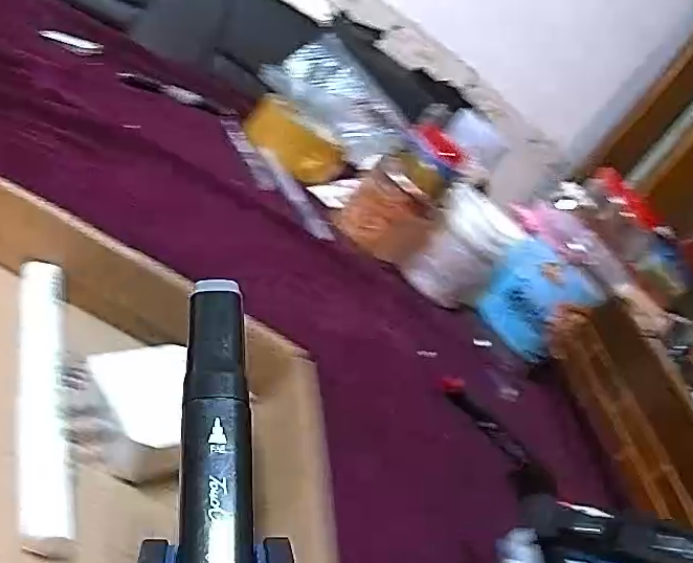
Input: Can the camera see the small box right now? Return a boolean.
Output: True
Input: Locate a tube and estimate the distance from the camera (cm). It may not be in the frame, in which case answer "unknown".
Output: x=46, y=413, 20.6 cm
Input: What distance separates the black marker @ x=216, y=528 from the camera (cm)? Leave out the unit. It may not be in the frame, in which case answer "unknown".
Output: 9.9
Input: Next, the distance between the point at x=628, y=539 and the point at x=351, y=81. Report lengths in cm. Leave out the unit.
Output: 139.8
